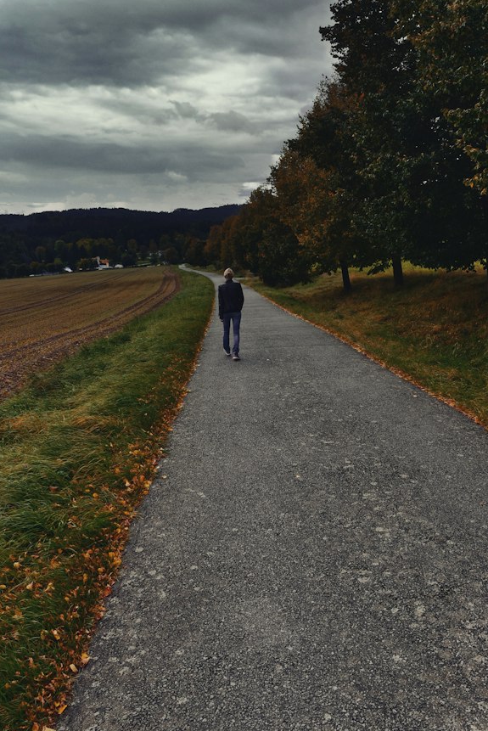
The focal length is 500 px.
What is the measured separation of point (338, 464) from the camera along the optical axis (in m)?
6.96

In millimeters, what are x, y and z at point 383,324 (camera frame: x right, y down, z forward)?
(4844, -1560, 17395)

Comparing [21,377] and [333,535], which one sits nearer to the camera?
[333,535]

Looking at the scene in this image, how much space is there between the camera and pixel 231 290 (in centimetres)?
1317

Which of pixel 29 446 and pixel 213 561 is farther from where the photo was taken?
pixel 29 446

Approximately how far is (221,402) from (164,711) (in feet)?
21.3

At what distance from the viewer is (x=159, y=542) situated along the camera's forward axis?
559cm

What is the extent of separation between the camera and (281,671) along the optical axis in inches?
152

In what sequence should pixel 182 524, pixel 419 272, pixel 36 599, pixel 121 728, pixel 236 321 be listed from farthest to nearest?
pixel 419 272
pixel 236 321
pixel 182 524
pixel 36 599
pixel 121 728

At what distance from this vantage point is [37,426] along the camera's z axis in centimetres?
906

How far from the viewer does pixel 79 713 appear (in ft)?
12.2

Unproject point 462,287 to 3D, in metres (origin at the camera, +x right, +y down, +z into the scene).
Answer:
(7.75, -2.89, 17.45)

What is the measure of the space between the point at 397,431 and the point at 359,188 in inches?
483

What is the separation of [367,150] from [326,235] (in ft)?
27.6

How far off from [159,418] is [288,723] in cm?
612

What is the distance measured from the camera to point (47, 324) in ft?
101

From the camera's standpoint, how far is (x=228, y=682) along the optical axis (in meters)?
3.82

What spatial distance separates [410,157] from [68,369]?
36.4 ft

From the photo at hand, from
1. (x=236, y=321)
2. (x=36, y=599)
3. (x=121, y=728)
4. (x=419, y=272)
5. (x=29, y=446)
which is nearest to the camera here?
(x=121, y=728)

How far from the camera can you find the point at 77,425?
8545 mm

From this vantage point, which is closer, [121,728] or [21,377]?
[121,728]

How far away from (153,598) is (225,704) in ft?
4.26

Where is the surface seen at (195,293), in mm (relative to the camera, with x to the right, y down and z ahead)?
(-3677, -5802, 37945)
